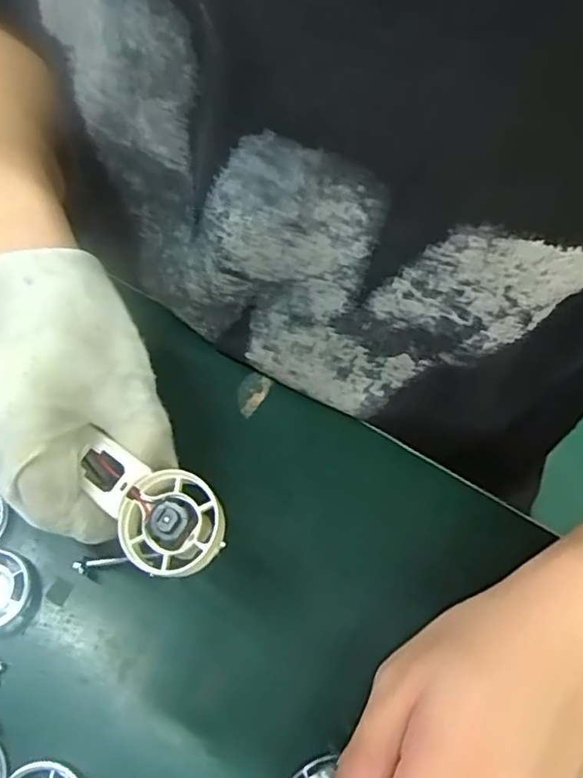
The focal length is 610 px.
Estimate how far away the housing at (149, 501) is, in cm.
23.8
